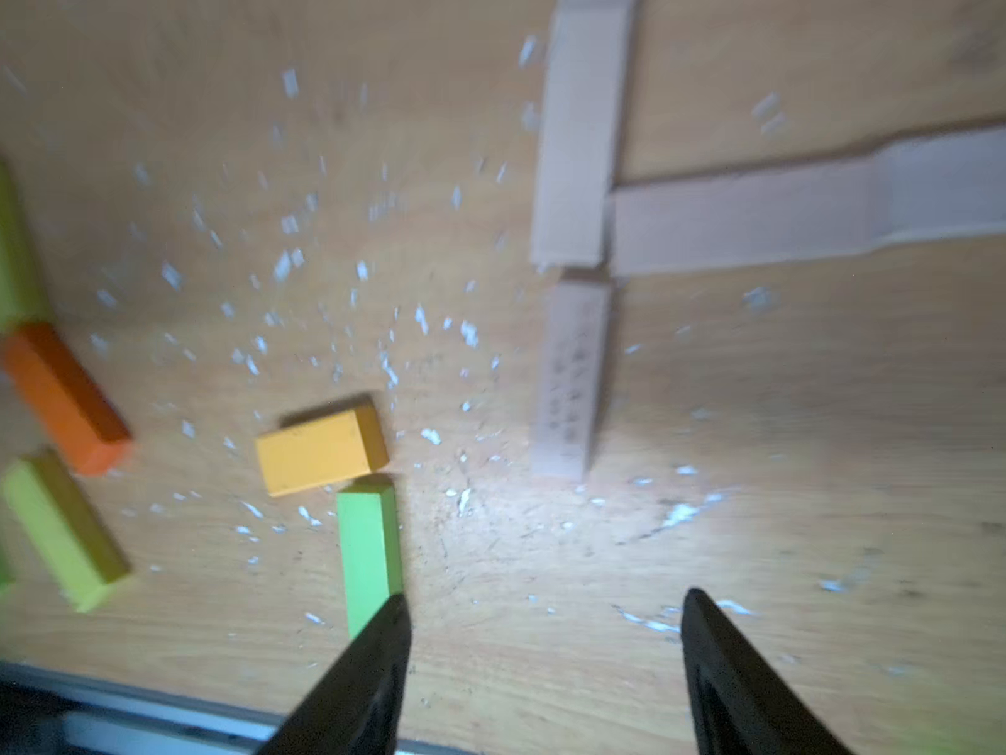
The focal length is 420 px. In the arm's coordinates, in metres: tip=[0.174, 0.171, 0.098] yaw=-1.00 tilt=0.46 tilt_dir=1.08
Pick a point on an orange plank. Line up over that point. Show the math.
Orange plank: at (53, 384)
Going straight down, the gripper lands at: (587, 484)
Error right in the image: about -0.297 m
Error up in the image: about 0.035 m
Image right, in the arm's axes = (cos(yaw), sin(yaw)) = (cos(-1.00), sin(-1.00)) = (0.540, -0.841)
Image up, in the arm's axes = (-sin(yaw), cos(yaw)) = (0.841, 0.540)
Move = error right * image right + error up * image up = -0.297 * (0.540, -0.841) + 0.035 * (0.841, 0.540) = (-0.131, 0.269) m
Goal = tip + move = (0.174, 0.171) + (-0.131, 0.269) = (0.043, 0.440) m
Distance to move = sqrt((-0.131)^2 + 0.269^2) = 0.299 m
Lined up before moving (within 0.02 m)? 0.299 >= 0.02, so no
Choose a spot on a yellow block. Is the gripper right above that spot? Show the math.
Yellow block: at (322, 452)
Going straight down, the gripper lands at: (587, 484)
Error right in the image: about -0.122 m
Error up in the image: about 0.010 m
Image right, in the arm's axes = (cos(yaw), sin(yaw)) = (cos(-1.00), sin(-1.00)) = (0.540, -0.841)
Image up, in the arm's axes = (-sin(yaw), cos(yaw)) = (0.841, 0.540)
Move = error right * image right + error up * image up = -0.122 * (0.540, -0.841) + 0.010 * (0.841, 0.540) = (-0.057, 0.108) m
Goal = tip + move = (0.174, 0.171) + (-0.057, 0.108) = (0.117, 0.279) m
Distance to move = sqrt((-0.057)^2 + 0.108^2) = 0.122 m
Lined up (within 0.02 m)? 0.122 >= 0.02, so no
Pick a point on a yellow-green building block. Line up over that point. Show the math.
Yellow-green building block: at (83, 557)
Going straight down, the gripper lands at: (587, 484)
Error right in the image: about -0.288 m
Error up in the image: about -0.058 m
Image right, in the arm's axes = (cos(yaw), sin(yaw)) = (cos(-1.00), sin(-1.00)) = (0.540, -0.841)
Image up, in the arm's axes = (-sin(yaw), cos(yaw)) = (0.841, 0.540)
Move = error right * image right + error up * image up = -0.288 * (0.540, -0.841) + (-0.058) * (0.841, 0.540) = (-0.204, 0.211) m
Goal = tip + move = (0.174, 0.171) + (-0.204, 0.211) = (-0.030, 0.382) m
Distance to move = sqrt((-0.204)^2 + 0.211^2) = 0.293 m
Lined up before moving (within 0.02 m)? 0.293 >= 0.02, so no
